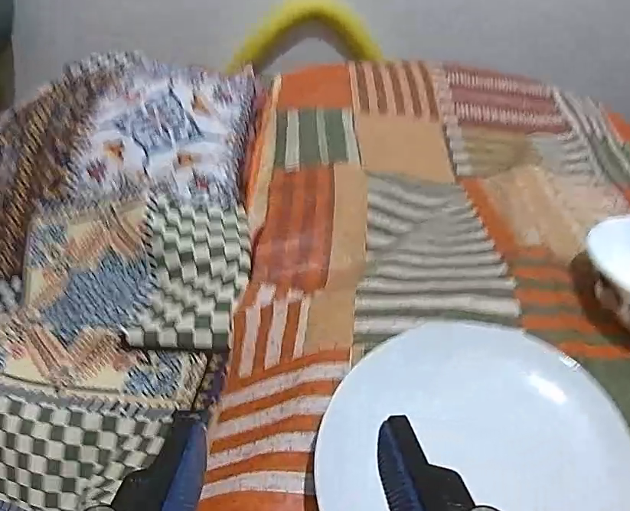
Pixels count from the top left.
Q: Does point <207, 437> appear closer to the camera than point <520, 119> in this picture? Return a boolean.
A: True
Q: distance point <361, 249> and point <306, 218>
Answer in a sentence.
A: The Euclidean distance from point <361, 249> to point <306, 218> measures 6.6 centimeters.
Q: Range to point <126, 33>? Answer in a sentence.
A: Point <126, 33> has a depth from the camera of 118.9 centimeters.
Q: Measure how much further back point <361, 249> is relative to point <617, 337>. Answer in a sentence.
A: From the camera, point <361, 249> is more distant than point <617, 337> by 13.6 centimeters.
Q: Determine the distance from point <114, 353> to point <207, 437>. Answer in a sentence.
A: The Euclidean distance from point <114, 353> to point <207, 437> measures 13.2 centimeters.
